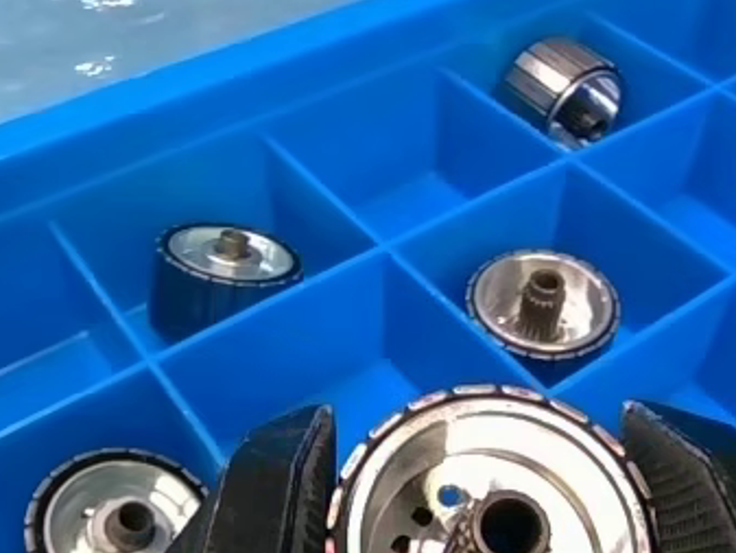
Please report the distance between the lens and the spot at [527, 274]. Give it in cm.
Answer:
19.6
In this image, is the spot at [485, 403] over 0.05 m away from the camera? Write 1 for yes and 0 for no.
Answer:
1
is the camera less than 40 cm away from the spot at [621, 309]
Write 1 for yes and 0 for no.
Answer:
1
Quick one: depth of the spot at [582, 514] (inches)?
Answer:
3.4
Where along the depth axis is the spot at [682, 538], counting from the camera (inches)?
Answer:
3.1
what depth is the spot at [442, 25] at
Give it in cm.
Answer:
22.8
